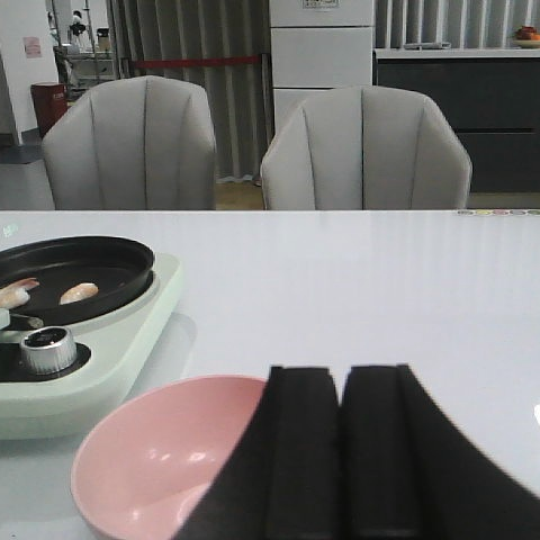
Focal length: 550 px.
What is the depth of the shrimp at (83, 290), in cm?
45.8
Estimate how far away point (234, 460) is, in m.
0.084
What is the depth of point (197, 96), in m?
1.579
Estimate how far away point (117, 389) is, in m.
0.388
